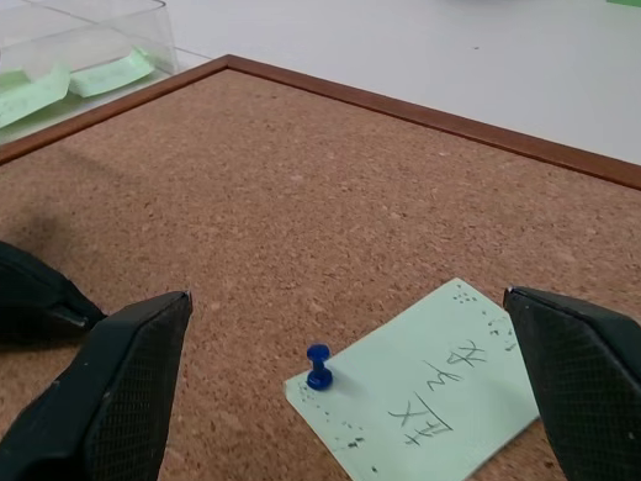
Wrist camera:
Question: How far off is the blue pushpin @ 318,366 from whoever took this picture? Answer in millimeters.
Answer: Somewhere near 137 mm.

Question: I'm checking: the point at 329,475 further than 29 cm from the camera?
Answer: No

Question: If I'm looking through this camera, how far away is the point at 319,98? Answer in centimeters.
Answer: The point at 319,98 sits about 30.6 cm away.

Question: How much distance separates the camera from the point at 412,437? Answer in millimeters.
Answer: It's roughly 129 mm from the lens.

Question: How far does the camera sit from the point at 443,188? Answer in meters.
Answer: Around 0.222 m.

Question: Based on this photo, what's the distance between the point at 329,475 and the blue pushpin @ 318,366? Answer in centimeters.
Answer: Just about 2.9 cm.

